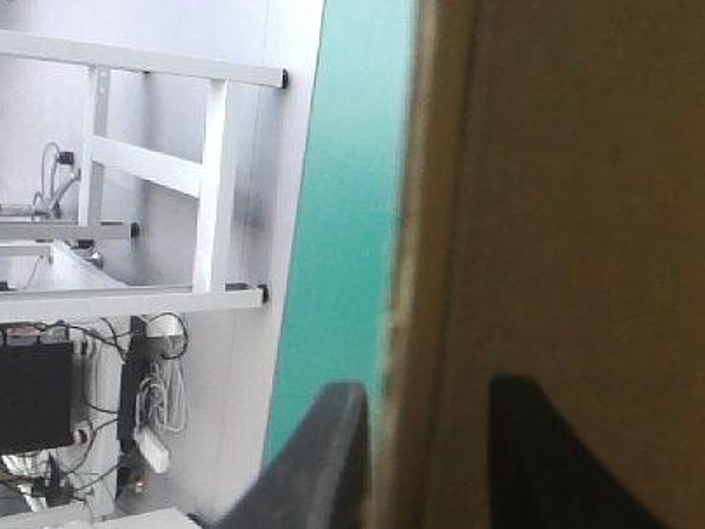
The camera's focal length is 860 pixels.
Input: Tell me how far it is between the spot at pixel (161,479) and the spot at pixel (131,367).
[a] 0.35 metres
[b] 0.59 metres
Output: a
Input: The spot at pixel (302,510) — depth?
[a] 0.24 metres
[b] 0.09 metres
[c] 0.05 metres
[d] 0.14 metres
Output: b
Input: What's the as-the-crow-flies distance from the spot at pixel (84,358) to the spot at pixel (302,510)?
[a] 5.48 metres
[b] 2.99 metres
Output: b
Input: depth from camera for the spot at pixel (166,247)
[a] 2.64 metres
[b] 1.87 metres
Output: a
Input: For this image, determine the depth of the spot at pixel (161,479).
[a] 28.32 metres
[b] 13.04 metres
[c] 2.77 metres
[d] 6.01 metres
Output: c
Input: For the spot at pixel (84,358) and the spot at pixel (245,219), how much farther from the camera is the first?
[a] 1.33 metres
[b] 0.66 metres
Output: b
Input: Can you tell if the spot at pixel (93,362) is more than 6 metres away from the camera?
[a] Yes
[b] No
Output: b
